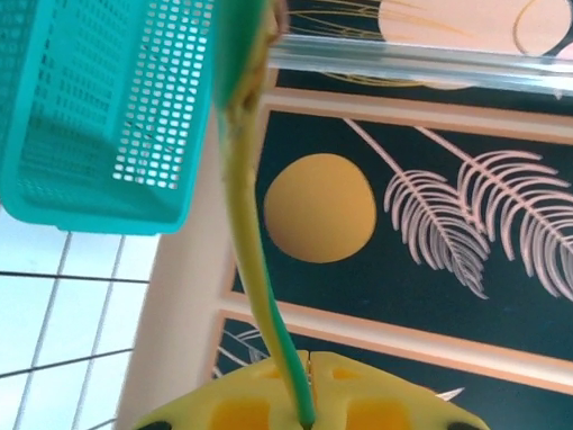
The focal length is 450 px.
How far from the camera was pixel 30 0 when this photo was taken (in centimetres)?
30.0

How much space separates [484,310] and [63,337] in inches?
21.68

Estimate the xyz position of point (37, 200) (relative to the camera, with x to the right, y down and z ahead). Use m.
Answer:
(-0.183, -0.010, 0.331)

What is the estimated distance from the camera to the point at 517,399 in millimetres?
594

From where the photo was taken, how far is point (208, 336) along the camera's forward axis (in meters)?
0.708

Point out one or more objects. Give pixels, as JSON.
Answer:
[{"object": "strand", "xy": [251, 241]}]

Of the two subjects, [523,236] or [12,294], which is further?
[523,236]

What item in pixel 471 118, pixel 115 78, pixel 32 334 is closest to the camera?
pixel 32 334

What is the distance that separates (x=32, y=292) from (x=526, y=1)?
2.172 feet

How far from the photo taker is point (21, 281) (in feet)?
1.471

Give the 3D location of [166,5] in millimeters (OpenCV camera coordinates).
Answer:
(-145, -255, 540)

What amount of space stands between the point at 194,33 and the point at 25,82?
0.288 meters

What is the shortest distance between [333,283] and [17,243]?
1.381ft

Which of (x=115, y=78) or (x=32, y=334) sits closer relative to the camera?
(x=32, y=334)

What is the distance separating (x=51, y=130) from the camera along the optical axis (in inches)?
17.55

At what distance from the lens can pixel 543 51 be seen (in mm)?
623

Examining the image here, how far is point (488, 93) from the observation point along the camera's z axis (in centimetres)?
67.6

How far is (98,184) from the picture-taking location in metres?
0.515
